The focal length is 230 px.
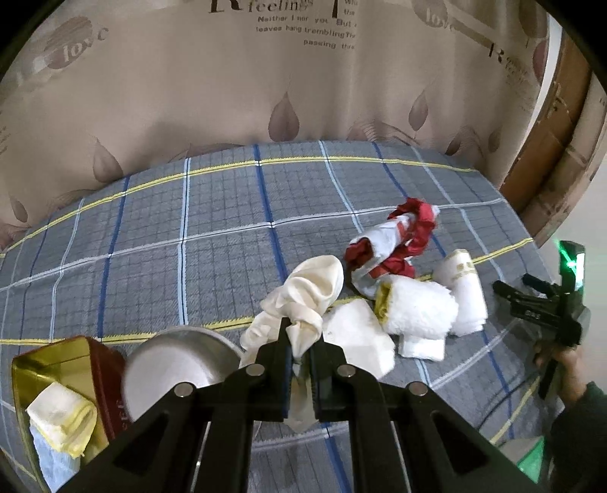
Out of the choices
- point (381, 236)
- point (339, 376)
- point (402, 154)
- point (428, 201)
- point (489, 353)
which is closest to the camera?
point (339, 376)

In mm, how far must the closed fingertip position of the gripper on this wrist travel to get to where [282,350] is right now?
44

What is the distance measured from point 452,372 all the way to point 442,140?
1.564 ft

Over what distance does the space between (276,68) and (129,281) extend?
314 millimetres

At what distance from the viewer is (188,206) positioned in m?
0.264

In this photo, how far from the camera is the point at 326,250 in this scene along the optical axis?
24.8cm

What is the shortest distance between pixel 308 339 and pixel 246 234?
0.582 ft

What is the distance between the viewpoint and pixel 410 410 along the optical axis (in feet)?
0.178

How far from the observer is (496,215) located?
326mm

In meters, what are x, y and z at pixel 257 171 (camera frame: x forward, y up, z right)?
(0.299, 0.122, -0.057)

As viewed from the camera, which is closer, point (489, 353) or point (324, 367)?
point (324, 367)

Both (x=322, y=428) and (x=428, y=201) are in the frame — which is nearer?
(x=322, y=428)

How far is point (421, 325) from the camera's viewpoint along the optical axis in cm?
15.6

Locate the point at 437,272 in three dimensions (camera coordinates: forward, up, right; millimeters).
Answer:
(222, -12, 151)

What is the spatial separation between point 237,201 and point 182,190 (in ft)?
0.270

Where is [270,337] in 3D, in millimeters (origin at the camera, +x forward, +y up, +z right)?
(109, -37, -14)

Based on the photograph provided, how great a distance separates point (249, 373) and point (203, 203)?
0.247 metres

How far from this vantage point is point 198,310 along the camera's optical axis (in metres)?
0.199

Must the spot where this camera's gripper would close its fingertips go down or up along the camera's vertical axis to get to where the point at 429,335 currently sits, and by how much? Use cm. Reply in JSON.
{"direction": "down", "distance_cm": 2.3}

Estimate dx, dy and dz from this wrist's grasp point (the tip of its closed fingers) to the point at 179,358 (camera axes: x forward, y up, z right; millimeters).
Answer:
(5, -32, -83)

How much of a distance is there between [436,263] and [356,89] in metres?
0.278

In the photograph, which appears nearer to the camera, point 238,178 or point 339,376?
point 339,376

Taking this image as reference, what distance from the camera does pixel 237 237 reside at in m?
0.246

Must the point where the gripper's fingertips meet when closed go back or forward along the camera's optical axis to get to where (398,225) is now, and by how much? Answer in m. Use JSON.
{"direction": "forward", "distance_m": 0.025}

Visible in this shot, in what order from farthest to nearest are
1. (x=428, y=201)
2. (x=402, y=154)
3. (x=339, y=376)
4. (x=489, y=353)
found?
(x=402, y=154)
(x=428, y=201)
(x=489, y=353)
(x=339, y=376)

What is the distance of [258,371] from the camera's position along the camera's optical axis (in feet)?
0.244

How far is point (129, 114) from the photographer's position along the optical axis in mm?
200
